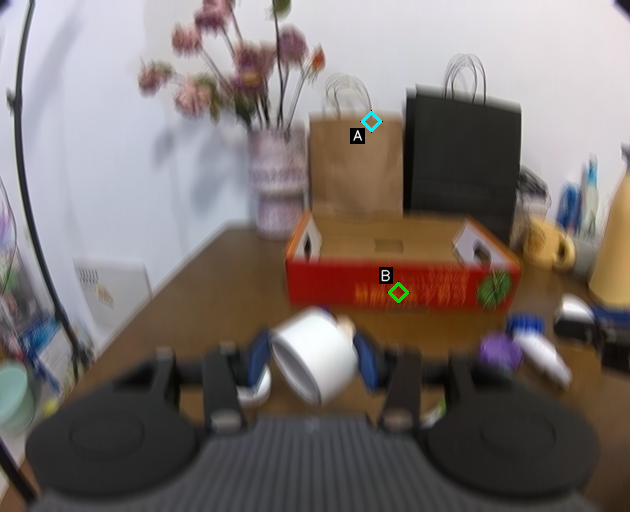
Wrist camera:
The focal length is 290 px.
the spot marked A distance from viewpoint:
567 mm.
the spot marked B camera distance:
367 mm.
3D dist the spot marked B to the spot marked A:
394 mm.
